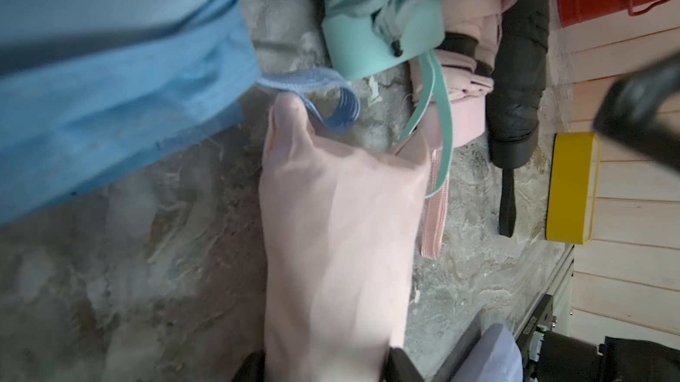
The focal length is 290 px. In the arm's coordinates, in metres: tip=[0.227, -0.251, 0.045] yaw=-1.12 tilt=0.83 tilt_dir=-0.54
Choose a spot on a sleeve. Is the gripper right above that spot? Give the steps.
Sleeve: at (336, 223)
Where the gripper would land: (326, 362)
Gap right in the image ≈ -0.010 m (measured in the arm's xy plane; from this camera angle, the point appears right of the landing spot)
Gap up in the image ≈ 0.045 m
Image right, in the arm's axes = (cos(yaw), sin(yaw)) = (cos(-1.12), sin(-1.12)) = (0.436, -0.900)
Image up, in the arm's axes = (-sin(yaw), cos(yaw)) = (0.900, 0.436)
Move = gap right * image right + gap up * image up = -0.010 * (0.436, -0.900) + 0.045 * (0.900, 0.436) = (0.036, 0.029) m
New position = tip + move = (0.227, -0.251) + (0.036, 0.029) = (0.263, -0.222) m
Length of the move = sqrt(0.036^2 + 0.029^2) = 0.046 m
Lined up (within 0.02 m)? 0.046 >= 0.02, so no
